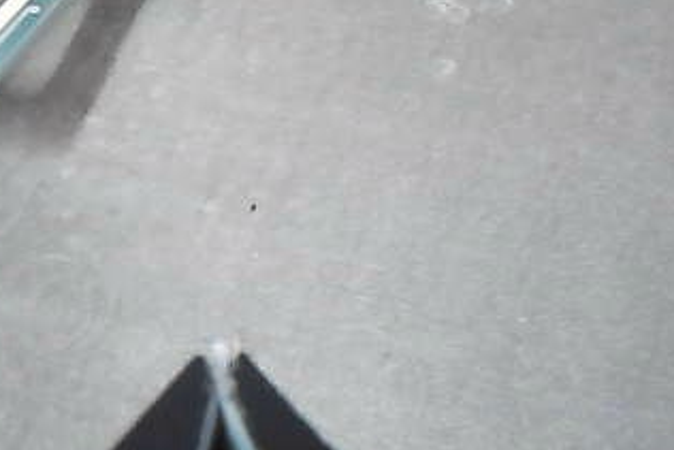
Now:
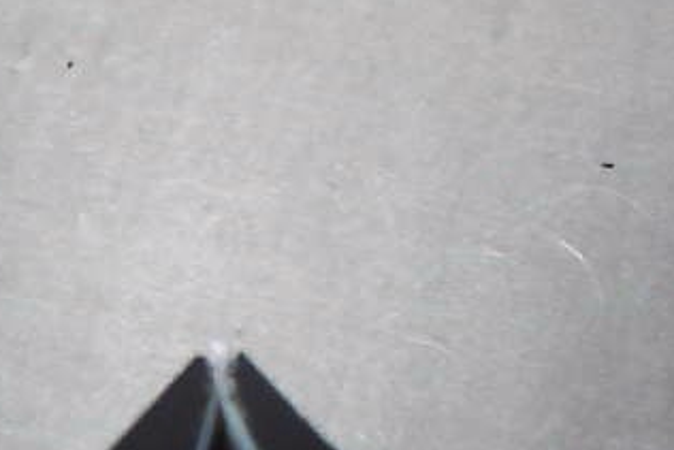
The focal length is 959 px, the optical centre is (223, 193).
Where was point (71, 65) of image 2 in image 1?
[254, 207]
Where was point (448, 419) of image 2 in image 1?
out of view
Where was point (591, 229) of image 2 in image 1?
out of view
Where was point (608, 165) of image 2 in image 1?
out of view
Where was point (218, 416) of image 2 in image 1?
on the gripper
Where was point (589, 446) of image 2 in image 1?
out of view
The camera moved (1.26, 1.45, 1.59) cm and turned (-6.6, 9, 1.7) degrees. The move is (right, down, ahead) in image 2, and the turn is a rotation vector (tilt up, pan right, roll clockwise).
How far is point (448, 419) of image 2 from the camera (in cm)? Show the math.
Match in image 1: out of view, so can't triangulate
Depth by eye ~ 36.8 cm
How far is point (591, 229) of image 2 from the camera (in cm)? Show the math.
Match in image 1: out of view, so can't triangulate
Depth by eye ~ 39.8 cm
